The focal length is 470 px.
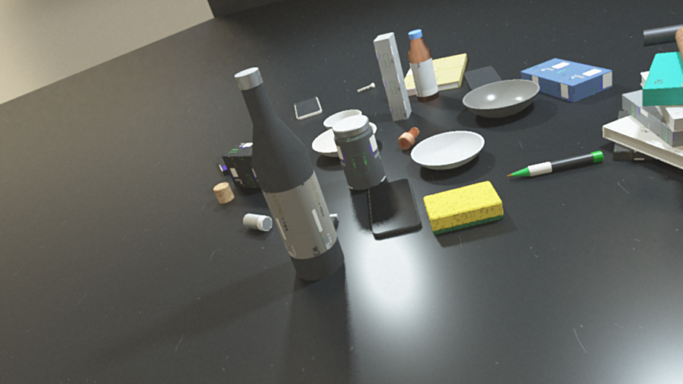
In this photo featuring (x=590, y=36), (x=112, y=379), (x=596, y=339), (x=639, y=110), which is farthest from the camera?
(x=590, y=36)

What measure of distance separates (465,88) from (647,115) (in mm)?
528

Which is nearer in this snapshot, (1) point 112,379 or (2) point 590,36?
(1) point 112,379

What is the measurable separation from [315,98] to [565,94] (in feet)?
2.444

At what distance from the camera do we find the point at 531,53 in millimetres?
1270

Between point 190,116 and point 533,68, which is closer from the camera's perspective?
point 533,68

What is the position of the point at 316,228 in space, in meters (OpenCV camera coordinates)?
(-0.034, 0.051, 0.645)

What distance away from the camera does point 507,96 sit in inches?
40.69

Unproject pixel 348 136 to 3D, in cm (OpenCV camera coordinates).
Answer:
(1.3, -9.6, 81.7)

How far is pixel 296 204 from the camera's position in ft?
2.037

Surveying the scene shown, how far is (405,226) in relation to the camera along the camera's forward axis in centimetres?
71.7

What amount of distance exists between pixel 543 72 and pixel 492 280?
0.632 m

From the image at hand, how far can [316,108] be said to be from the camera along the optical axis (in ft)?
4.488

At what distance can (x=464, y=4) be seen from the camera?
212.1 cm

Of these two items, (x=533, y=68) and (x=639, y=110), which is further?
(x=533, y=68)

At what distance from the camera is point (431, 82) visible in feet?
3.796

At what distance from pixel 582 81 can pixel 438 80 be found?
0.393 m

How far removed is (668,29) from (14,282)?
1.297 metres

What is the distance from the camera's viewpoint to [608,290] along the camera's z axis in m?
0.514

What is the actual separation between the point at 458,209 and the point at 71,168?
1441mm

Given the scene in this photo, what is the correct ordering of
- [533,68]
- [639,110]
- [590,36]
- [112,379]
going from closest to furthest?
[112,379] < [639,110] < [533,68] < [590,36]

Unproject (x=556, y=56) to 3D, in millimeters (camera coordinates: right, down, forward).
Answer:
(547, -347, 1200)

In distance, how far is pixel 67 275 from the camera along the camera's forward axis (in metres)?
0.919
